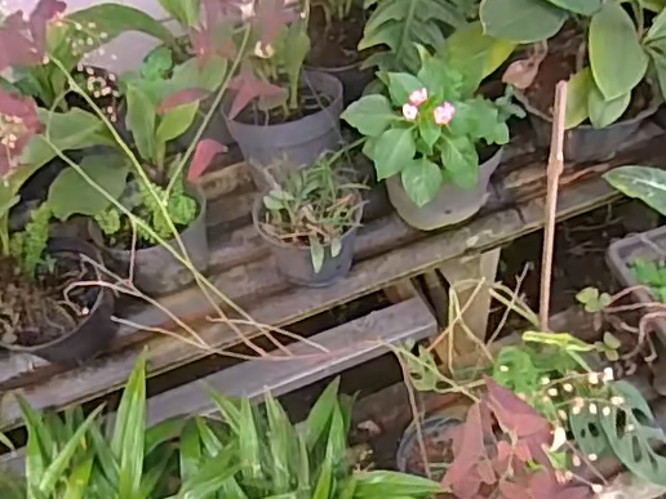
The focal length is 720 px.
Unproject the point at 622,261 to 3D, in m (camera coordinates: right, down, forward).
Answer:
(0.475, 0.019, 1.181)

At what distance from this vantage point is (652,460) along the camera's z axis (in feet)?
3.184

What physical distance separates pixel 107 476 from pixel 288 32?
26.41 inches

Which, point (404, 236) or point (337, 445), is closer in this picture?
point (337, 445)

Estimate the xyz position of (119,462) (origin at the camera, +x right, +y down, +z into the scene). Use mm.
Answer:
(-256, 255, 871)

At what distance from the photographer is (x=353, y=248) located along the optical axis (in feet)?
3.504

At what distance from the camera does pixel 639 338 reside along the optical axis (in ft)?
3.713

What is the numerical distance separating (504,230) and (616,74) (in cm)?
27.7

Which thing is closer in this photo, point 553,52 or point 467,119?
point 467,119

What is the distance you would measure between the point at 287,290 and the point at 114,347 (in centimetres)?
25.7

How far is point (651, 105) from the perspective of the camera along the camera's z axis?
1072mm

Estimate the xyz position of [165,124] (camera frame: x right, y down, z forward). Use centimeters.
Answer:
(-22.5, -16.8, 97.3)

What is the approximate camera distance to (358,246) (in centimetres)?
110.5

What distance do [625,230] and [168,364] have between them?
62.78 inches

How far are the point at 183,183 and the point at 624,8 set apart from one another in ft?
2.290

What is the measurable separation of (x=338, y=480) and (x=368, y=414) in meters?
0.352

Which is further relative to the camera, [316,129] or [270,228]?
[316,129]

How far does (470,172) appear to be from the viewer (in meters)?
0.901

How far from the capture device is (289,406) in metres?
1.058

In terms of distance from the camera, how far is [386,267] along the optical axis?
42.39 inches

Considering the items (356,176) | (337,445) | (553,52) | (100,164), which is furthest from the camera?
(553,52)

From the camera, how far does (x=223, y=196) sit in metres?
1.227

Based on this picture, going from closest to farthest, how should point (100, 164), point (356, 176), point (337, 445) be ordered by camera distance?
1. point (100, 164)
2. point (337, 445)
3. point (356, 176)
